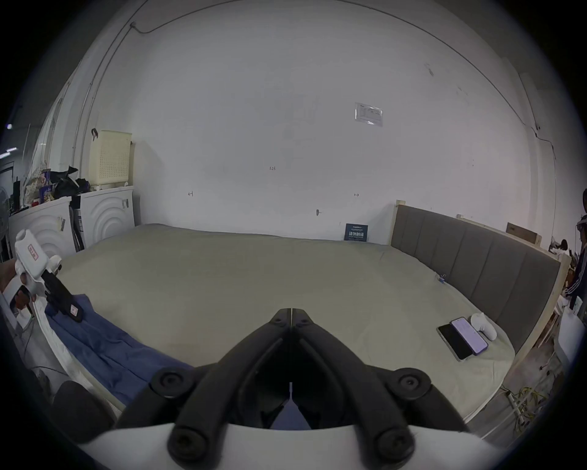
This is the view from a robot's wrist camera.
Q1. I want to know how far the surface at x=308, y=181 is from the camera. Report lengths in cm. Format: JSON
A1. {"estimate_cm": 115.2}

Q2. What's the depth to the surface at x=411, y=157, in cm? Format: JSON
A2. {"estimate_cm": 107.3}

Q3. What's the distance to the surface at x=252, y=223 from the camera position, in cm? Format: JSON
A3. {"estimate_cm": 122.3}

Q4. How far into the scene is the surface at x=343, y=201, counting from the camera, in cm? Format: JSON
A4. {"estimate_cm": 118.5}

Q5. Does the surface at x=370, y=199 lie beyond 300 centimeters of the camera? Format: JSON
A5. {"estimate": false}

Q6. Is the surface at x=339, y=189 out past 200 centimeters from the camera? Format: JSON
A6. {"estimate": false}

